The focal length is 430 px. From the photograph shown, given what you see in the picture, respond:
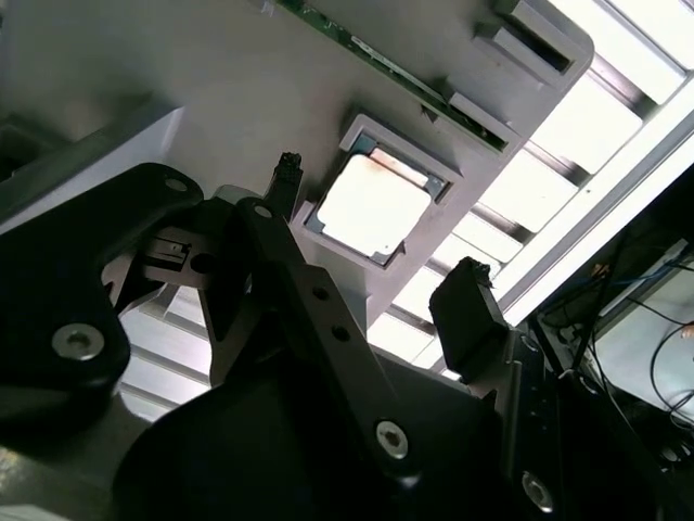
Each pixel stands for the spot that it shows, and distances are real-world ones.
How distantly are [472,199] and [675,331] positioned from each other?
1.308m

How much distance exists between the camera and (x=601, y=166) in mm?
211

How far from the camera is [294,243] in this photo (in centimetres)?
10.2

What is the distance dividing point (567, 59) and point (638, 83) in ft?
0.190

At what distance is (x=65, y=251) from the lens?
72 mm

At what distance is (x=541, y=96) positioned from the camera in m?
0.186

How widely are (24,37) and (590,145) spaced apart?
25.8 centimetres

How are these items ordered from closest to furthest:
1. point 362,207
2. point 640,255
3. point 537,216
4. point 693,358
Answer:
1. point 362,207
2. point 537,216
3. point 640,255
4. point 693,358

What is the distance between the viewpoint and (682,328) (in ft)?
3.843

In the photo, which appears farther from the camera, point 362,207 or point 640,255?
point 640,255

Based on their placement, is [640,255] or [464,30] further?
[640,255]

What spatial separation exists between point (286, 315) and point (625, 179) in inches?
8.13

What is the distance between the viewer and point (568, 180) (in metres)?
0.217

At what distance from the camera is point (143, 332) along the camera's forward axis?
0.276 m

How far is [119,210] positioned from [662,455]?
2.066 m

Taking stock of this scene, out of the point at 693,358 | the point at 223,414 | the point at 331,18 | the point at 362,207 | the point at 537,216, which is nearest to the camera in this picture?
the point at 223,414

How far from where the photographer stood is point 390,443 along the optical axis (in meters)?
0.064

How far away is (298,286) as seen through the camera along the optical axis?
3.40 inches

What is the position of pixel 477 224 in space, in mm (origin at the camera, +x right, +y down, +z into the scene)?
(71, -18, 229)

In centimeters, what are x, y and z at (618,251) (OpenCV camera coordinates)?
(73.2, -1.9, 114.2)

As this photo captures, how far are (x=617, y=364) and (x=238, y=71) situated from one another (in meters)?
1.418

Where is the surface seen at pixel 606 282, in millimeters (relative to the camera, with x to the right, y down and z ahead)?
(662, 61, 1081)
